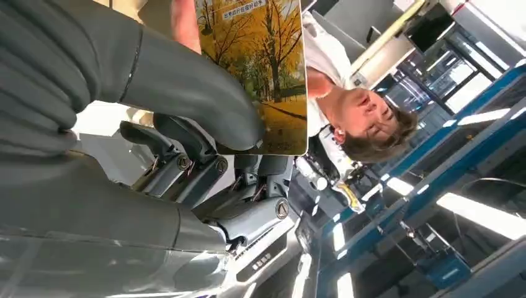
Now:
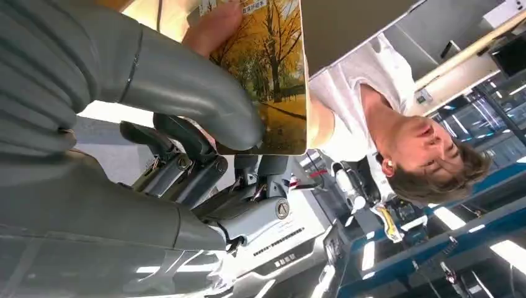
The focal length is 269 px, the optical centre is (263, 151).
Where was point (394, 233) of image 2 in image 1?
[357, 205]
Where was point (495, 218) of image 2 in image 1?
[436, 176]
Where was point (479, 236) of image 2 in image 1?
[426, 194]
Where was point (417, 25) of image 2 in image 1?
[343, 16]
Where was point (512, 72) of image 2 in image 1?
[424, 49]
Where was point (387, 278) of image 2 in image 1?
[359, 251]
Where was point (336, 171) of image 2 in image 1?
[295, 159]
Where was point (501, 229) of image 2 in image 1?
[442, 185]
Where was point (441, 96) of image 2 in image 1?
[373, 77]
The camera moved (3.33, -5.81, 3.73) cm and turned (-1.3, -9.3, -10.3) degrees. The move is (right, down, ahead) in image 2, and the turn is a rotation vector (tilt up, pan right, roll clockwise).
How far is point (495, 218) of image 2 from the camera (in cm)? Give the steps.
Same point in image 1: (436, 176)
Lens distortion: small
Corrected for the turn = (436, 176) rotated by (1.3, 9.3, 10.3) degrees = (496, 211)
Disparity in y = 211 - 218 = -7 px, too small to triangulate
Depth ~ 300.3 cm
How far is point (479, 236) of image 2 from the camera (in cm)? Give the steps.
Same point in image 1: (426, 194)
Lens distortion: small
Corrected for the turn = (426, 194) rotated by (1.3, 9.3, 10.3) degrees = (480, 229)
Disparity in y = 229 - 236 = -7 px, too small to triangulate
Depth ~ 308.6 cm
